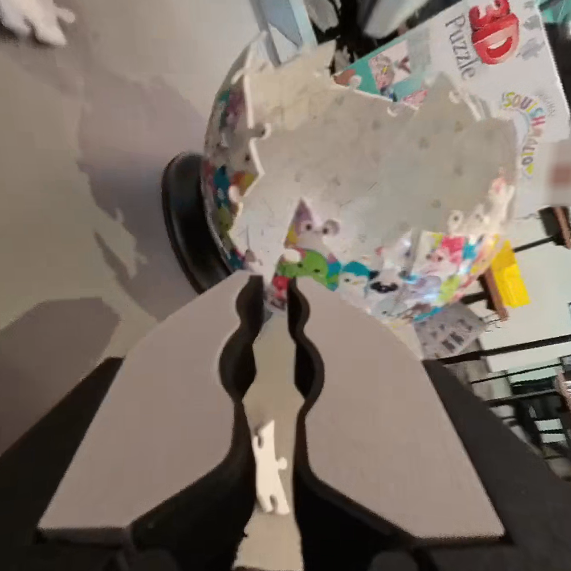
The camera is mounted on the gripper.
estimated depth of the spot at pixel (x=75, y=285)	14.3 cm
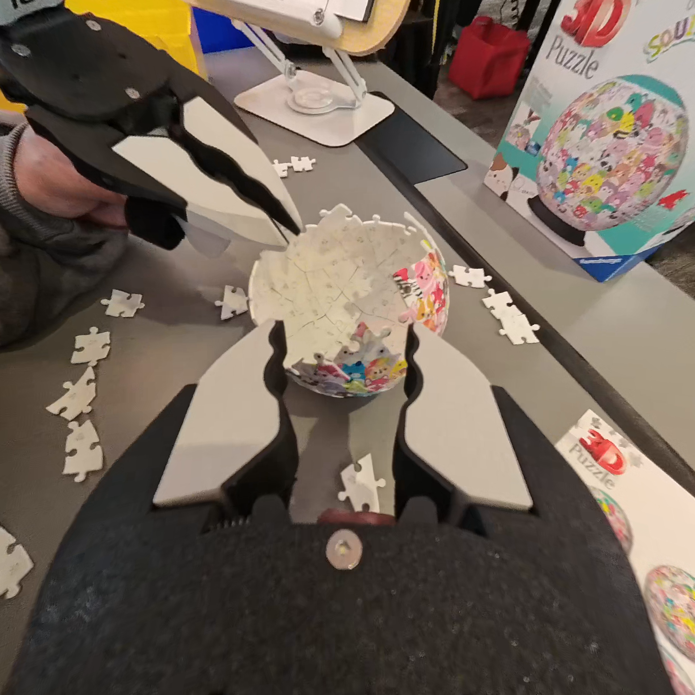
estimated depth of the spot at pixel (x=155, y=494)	6.0 cm
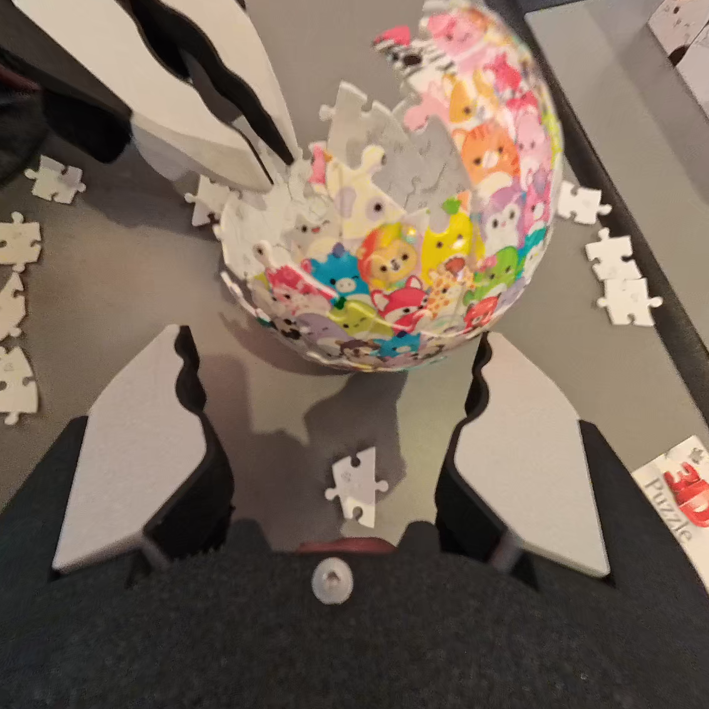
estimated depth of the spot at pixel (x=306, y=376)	19.6 cm
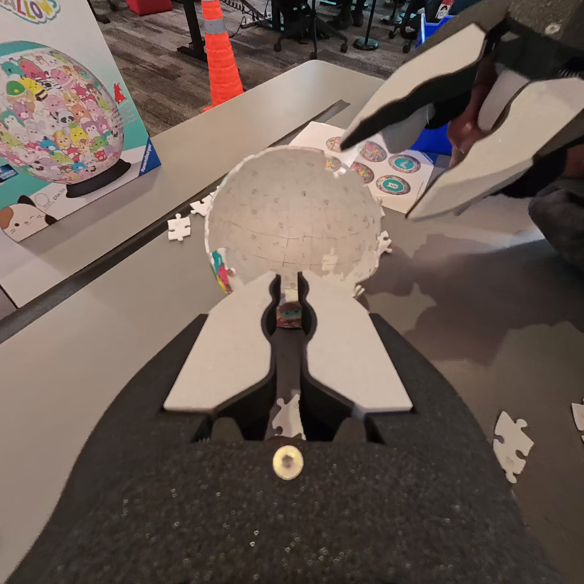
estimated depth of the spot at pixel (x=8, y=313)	23.0 cm
